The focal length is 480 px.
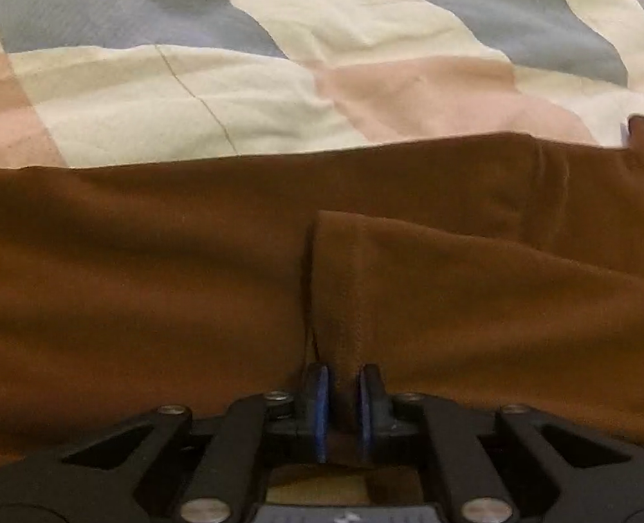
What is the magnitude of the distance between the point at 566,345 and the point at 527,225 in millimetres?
57

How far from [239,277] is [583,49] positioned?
28.3cm

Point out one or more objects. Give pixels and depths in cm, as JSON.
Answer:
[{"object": "checked bedspread", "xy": [241, 40], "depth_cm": 21.0}, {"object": "brown garment", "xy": [341, 291], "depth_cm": 16.3}]

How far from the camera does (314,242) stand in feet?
0.573

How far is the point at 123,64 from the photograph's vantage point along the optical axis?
18.2 cm

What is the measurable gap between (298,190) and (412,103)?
8.4 cm

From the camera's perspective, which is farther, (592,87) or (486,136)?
(592,87)

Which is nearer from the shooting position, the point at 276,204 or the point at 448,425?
the point at 448,425

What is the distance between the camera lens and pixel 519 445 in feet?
0.252

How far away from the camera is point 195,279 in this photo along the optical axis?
167 millimetres

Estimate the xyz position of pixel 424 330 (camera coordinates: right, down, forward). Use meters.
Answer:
(0.036, 0.025, 0.166)

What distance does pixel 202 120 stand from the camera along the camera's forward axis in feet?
0.613

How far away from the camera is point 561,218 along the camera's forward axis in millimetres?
204

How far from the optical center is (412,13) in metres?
0.252

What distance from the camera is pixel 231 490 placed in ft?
0.216

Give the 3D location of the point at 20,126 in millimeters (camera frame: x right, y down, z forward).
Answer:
(-122, -54, 160)

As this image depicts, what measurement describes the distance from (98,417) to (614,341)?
204mm

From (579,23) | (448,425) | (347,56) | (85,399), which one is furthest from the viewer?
(579,23)
